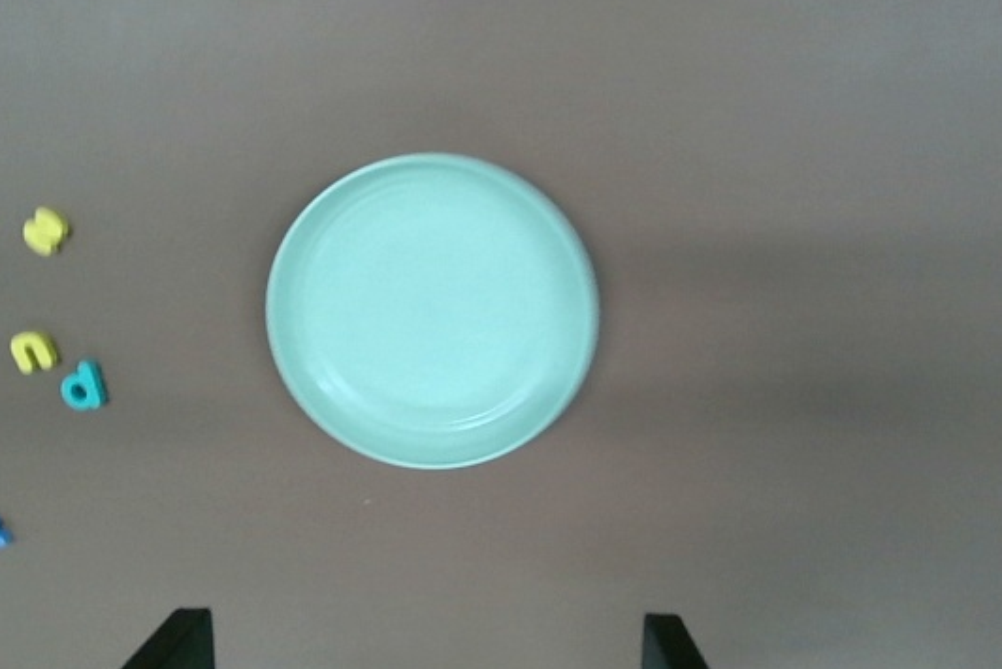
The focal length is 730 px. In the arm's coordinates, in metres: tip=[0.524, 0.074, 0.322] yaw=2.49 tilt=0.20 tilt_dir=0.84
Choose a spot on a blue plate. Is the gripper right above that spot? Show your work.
Blue plate: at (434, 306)
Going straight down, the gripper lands at: (468, 307)
Error right in the picture ≈ -0.021 m
Error up in the picture ≈ 0.001 m
Picture right, in the arm's axes = (cos(yaw), sin(yaw)) = (cos(2.49), sin(2.49)) = (-0.795, 0.606)
Picture up, in the arm's axes = (-sin(yaw), cos(yaw)) = (-0.606, -0.795)
Move = error right * picture right + error up * picture up = -0.021 * (-0.795, 0.606) + 0.001 * (-0.606, -0.795) = (0.016, -0.014) m
Goal = tip + move = (0.524, 0.074) + (0.016, -0.014) = (0.540, 0.060) m
Distance to move = sqrt(0.016^2 + (-0.014)^2) = 0.021 m
Lined up (within 0.02 m)? 0.021 >= 0.02, so no
